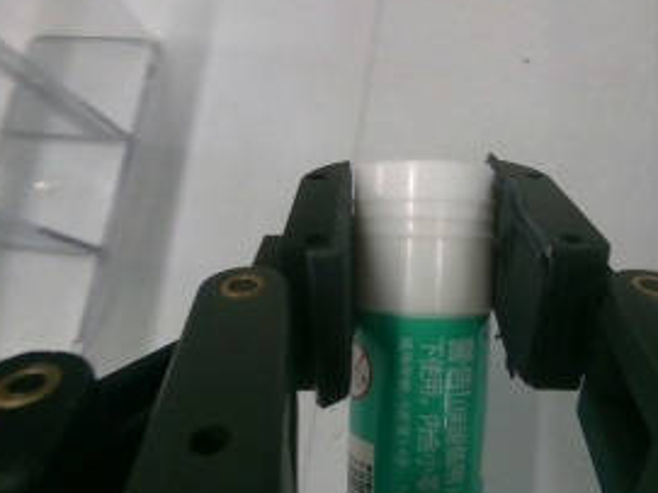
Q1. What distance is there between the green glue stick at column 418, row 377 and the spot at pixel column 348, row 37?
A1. 13.9 centimetres

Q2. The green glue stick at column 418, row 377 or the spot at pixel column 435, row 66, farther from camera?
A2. the spot at pixel column 435, row 66

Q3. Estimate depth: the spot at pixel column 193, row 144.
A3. 19.3 centimetres

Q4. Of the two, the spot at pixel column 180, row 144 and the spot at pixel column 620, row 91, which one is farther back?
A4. the spot at pixel column 180, row 144

